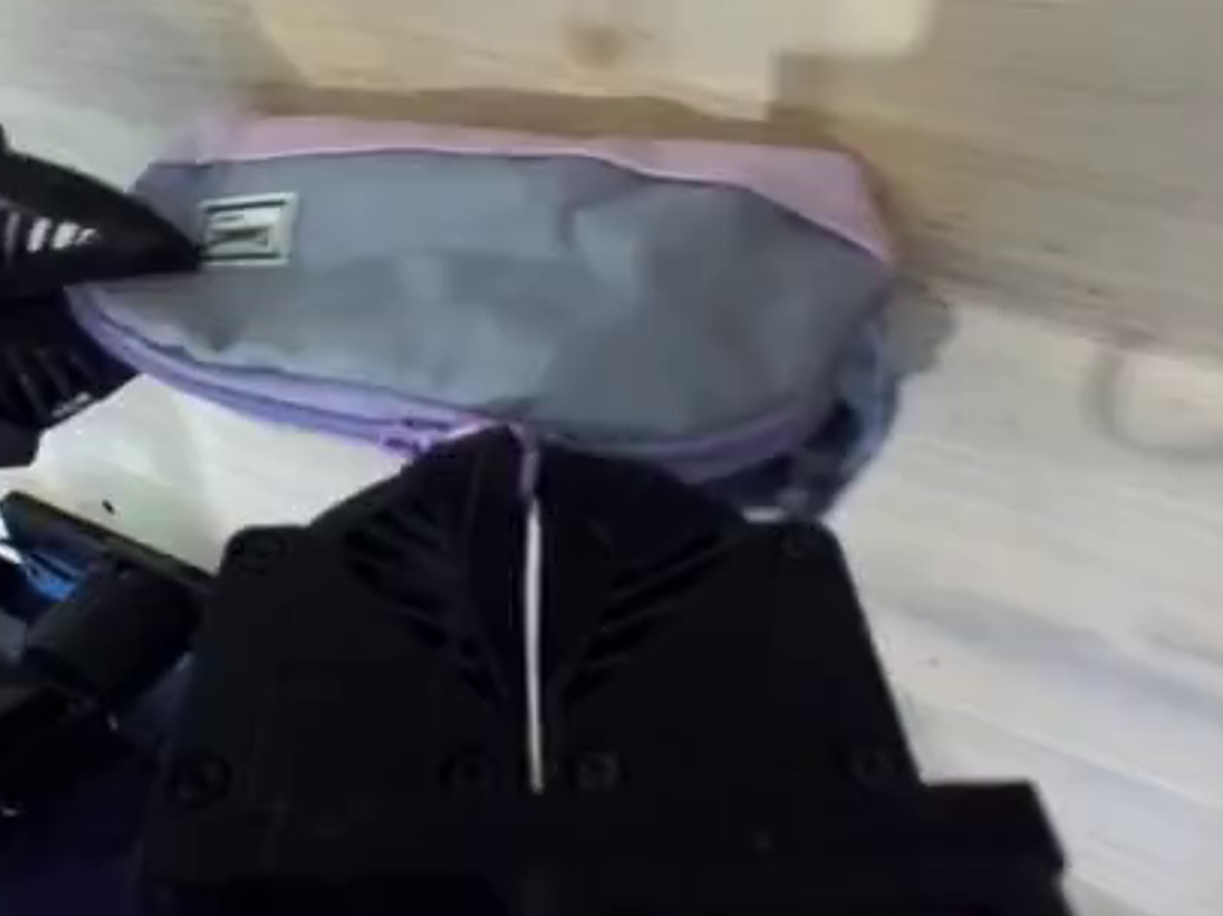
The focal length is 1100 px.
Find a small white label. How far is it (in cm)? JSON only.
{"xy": [245, 221], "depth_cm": 29.3}
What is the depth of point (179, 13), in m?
0.34
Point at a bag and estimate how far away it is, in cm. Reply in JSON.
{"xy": [600, 290], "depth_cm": 23.1}
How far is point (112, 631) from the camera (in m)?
0.52
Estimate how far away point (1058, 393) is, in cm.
27.2
